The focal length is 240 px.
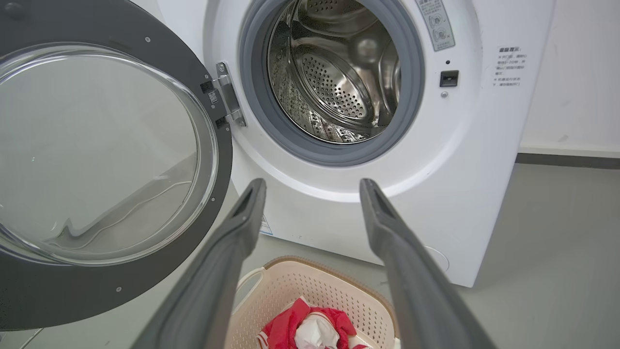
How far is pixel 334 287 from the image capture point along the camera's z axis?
1.668 ft

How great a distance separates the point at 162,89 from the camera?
0.421 m

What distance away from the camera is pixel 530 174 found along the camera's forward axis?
2.669ft

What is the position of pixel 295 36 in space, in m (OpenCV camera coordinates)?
(-0.037, -0.441, 0.771)

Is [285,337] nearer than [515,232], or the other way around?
[285,337]

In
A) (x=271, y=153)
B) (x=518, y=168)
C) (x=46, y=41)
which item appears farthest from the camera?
(x=518, y=168)

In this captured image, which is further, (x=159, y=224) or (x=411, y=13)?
(x=159, y=224)

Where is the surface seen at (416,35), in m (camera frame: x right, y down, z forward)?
(0.149, -0.188, 0.322)

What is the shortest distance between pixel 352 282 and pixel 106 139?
1.639 feet

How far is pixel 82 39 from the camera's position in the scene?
1.085 ft

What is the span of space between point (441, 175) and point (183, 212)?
493 mm

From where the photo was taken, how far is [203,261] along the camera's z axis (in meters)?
0.073

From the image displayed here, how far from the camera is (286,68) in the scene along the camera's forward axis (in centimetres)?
79.4

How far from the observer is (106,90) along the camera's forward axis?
0.367 metres

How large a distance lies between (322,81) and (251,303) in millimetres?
676

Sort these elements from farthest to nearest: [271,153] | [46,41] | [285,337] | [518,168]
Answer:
[518,168], [271,153], [285,337], [46,41]

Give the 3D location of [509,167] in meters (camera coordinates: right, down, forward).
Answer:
(0.299, -0.007, 0.347)

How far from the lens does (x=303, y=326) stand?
1.496 feet

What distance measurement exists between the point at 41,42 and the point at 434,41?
527 millimetres

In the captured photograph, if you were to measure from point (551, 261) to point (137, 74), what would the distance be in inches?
38.37

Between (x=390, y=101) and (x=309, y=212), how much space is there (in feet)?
1.412

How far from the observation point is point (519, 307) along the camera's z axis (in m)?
0.499
